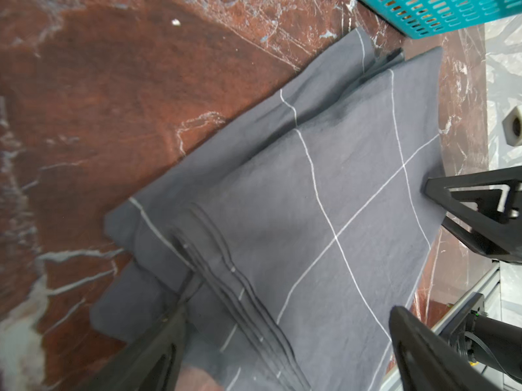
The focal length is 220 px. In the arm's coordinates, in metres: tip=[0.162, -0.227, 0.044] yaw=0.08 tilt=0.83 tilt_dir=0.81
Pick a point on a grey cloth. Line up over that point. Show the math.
Grey cloth: at (288, 225)
Going straight down, the gripper lands at: (253, 297)
Offset right in the image ~ 0.022 m
Offset up in the image ~ 0.034 m
Image right, in the arm's axes = (cos(yaw), sin(yaw)) = (cos(0.08), sin(0.08)) = (0.997, 0.080)
Image up, in the arm's axes = (-sin(yaw), cos(yaw)) = (-0.080, 0.997)
Move = offset right * image right + offset up * image up = 0.022 * (0.997, 0.080) + 0.034 * (-0.080, 0.997) = (0.019, 0.036) m
Goal = tip + move = (0.162, -0.227) + (0.019, 0.036) = (0.181, -0.191) m
Distance to move = sqrt(0.019**2 + 0.036**2) = 0.041 m
Lined up to begin with (within 0.02 m)? 0.041 >= 0.02, so no
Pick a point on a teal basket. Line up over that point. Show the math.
Teal basket: at (422, 18)
Going straight down, the gripper lands at: (253, 297)
Offset right in the image ~ 0.165 m
Offset up in the image ~ 0.211 m
Image right, in the arm's axes = (cos(yaw), sin(yaw)) = (cos(0.08), sin(0.08)) = (0.997, 0.080)
Image up, in the arm's axes = (-sin(yaw), cos(yaw)) = (-0.080, 0.997)
Move = offset right * image right + offset up * image up = 0.165 * (0.997, 0.080) + 0.211 * (-0.080, 0.997) = (0.148, 0.224) m
Goal = tip + move = (0.162, -0.227) + (0.148, 0.224) = (0.310, -0.003) m
Distance to move = sqrt(0.148**2 + 0.224**2) = 0.268 m
Lined up to begin with (within 0.02 m)? 0.268 >= 0.02, so no
